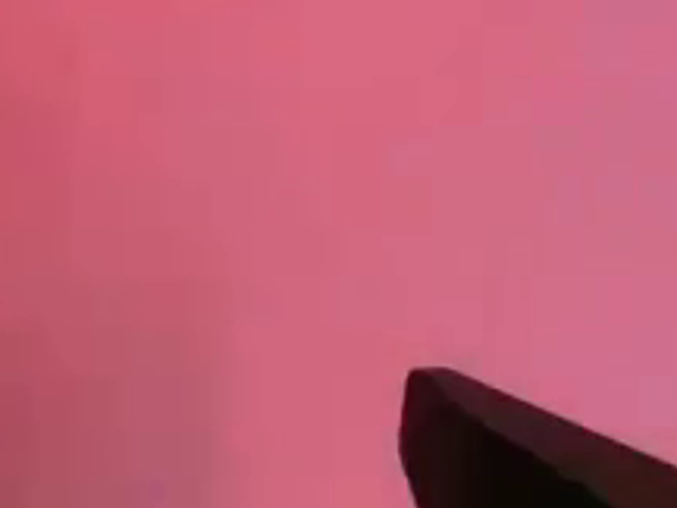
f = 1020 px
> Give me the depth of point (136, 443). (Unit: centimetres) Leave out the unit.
12.7
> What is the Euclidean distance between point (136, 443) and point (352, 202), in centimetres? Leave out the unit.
4.5
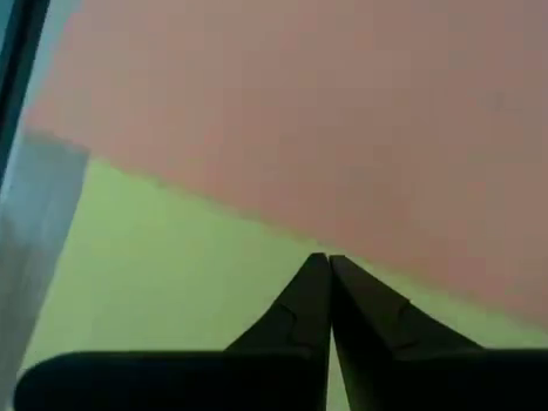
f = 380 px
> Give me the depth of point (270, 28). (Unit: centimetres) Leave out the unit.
16.1
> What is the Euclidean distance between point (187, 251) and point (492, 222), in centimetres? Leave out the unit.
11.7
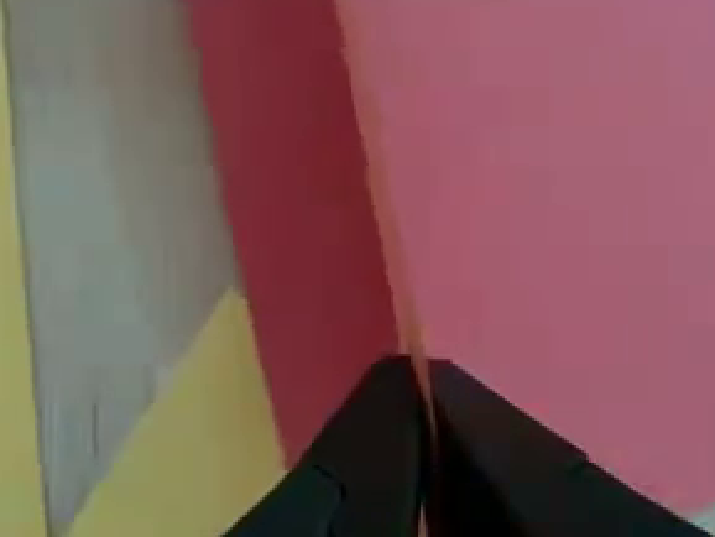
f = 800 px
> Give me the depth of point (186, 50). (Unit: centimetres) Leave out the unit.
19.2
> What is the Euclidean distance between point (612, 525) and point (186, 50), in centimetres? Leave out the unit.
16.0
